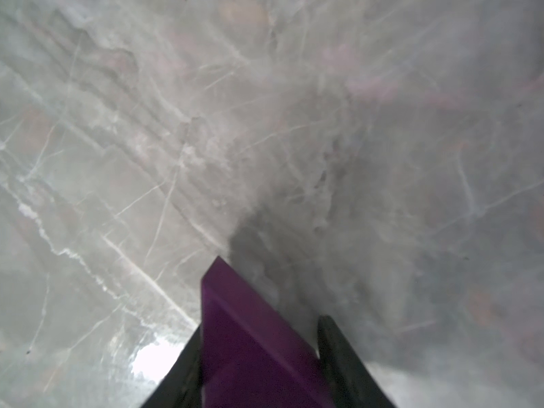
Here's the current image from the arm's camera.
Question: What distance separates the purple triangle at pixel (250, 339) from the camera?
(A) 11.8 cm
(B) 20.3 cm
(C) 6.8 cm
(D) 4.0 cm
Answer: C

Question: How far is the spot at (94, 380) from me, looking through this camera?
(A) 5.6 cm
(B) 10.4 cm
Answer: B

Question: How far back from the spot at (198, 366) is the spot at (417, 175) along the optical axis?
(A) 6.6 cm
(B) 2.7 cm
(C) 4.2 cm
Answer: B

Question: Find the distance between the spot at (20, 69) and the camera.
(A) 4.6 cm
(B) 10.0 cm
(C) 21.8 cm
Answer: B

